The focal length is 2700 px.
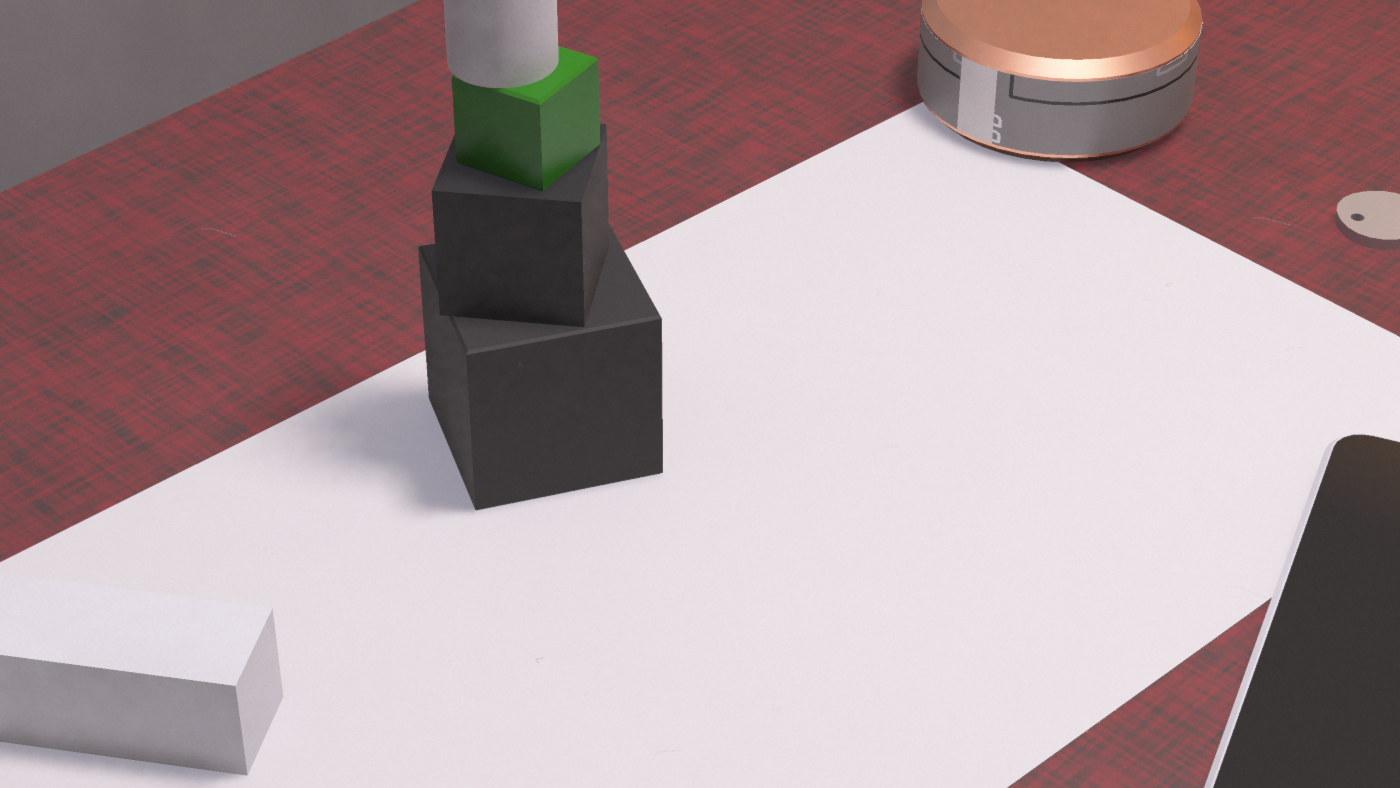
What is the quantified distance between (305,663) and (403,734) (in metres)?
0.034

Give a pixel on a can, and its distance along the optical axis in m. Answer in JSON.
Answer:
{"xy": [1059, 73], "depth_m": 0.787}

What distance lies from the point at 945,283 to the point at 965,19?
0.315ft

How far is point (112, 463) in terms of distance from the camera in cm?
69.0

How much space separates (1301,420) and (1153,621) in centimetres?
9.4

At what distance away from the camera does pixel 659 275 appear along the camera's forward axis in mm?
759

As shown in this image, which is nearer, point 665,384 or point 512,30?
point 512,30

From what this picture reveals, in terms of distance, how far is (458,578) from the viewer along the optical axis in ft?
2.143

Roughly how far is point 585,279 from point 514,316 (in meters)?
0.020

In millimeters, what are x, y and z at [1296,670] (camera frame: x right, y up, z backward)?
(136, -63, -615)

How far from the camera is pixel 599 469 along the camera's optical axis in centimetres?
67.8

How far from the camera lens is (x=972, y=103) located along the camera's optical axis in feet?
2.637

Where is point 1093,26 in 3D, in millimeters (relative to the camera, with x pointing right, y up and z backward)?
(117, 109, -803)

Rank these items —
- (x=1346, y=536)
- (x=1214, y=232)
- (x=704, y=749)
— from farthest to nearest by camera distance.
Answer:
(x=1214, y=232) > (x=1346, y=536) > (x=704, y=749)

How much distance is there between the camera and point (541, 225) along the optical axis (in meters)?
0.637

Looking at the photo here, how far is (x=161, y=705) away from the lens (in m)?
0.591

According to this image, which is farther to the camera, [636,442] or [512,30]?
[636,442]

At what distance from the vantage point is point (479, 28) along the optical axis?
0.616 m
